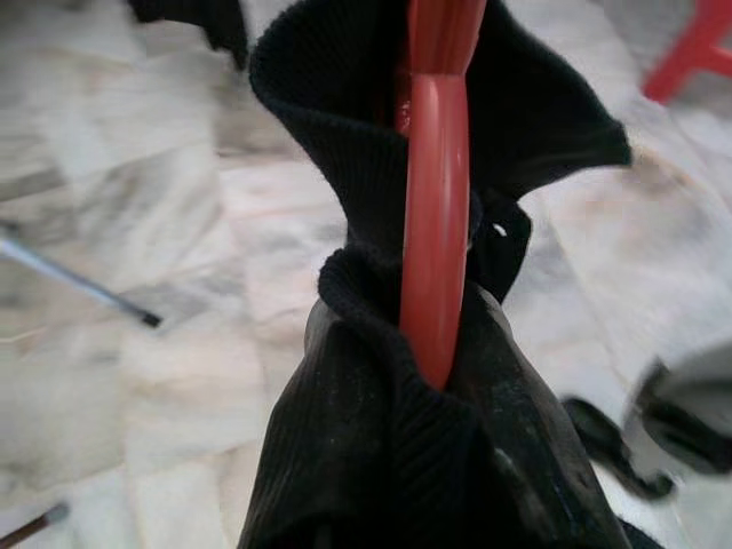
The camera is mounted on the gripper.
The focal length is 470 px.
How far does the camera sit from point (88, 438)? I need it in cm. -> 79.7 centimeters
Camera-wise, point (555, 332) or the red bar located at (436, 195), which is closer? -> the red bar located at (436, 195)
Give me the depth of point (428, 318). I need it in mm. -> 61 millimeters
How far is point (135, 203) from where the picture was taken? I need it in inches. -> 37.0 inches
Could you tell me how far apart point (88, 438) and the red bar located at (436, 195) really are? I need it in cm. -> 93.9 centimeters
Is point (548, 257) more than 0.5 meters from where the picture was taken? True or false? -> true
